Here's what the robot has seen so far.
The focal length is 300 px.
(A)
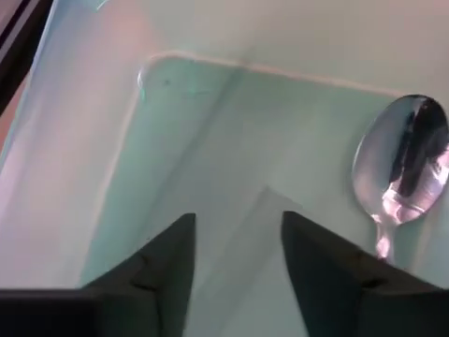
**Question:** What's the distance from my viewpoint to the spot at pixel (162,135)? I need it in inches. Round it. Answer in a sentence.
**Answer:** The estimated depth of the spot at pixel (162,135) from the camera is 7 inches.

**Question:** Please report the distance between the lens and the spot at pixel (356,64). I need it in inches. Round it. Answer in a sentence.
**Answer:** The depth at the spot at pixel (356,64) is 6 inches.

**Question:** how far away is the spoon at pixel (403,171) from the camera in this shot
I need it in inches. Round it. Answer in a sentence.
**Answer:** From the lens, the spoon at pixel (403,171) is about 5 inches away.

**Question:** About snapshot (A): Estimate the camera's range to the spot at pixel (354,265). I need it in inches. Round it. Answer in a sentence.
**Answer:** Seen from the camera, the spot at pixel (354,265) lies at a depth of 3 inches.

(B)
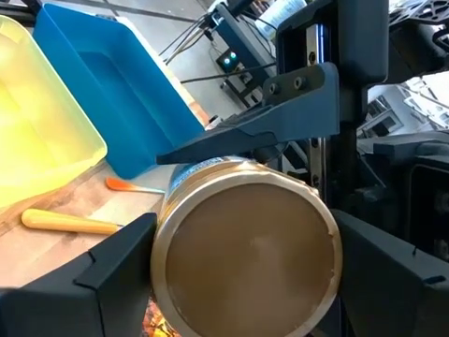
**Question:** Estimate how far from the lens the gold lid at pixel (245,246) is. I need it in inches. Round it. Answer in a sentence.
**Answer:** The gold lid at pixel (245,246) is at a depth of 3 inches.

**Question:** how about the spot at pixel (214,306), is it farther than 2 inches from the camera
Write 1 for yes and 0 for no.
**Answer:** 1

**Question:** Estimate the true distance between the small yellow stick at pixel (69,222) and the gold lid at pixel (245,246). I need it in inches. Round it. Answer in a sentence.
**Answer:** Going straight from the small yellow stick at pixel (69,222) to the gold lid at pixel (245,246) covers 11 inches.

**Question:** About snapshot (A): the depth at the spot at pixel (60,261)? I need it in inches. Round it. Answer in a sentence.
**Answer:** The camera's distance to the spot at pixel (60,261) comes out to 7 inches.

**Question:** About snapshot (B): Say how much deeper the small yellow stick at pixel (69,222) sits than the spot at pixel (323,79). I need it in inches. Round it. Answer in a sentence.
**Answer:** The depth offset of the small yellow stick at pixel (69,222) relative to the spot at pixel (323,79) is 7 inches.

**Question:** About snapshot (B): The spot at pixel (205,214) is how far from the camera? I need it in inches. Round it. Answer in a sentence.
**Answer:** Judging by eye, the spot at pixel (205,214) is 3 inches from the camera.

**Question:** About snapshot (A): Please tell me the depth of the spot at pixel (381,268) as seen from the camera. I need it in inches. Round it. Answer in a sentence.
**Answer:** The spot at pixel (381,268) has a depth from the camera of 3 inches.

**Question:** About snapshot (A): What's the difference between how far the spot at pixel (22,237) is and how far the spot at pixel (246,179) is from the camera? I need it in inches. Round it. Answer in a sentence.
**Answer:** Behind the spot at pixel (246,179), at a greater camera distance, sits the spot at pixel (22,237), by 1 inch.

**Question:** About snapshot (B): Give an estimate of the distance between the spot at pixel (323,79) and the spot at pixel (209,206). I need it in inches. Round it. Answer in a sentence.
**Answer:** The straight-line distance between the spot at pixel (323,79) and the spot at pixel (209,206) is 3 inches.

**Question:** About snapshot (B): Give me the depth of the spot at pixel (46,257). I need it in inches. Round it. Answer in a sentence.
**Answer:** The spot at pixel (46,257) lies at roughly 11 inches from the camera.

